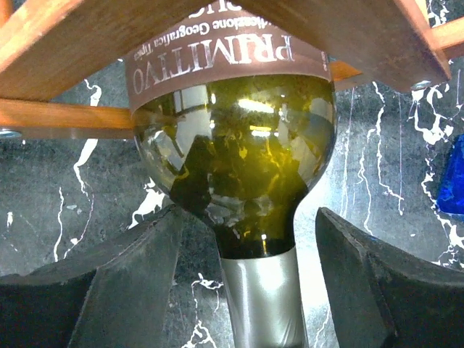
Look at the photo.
What's the range from the camera to the wine rack near (38, 51)?
71 mm

how far left or right do the fingers have to go to be in line with the wine rack near (38, 51)
47 mm to the left

How far apart are the fingertips and the wine bottle near (241, 159)?
60 mm

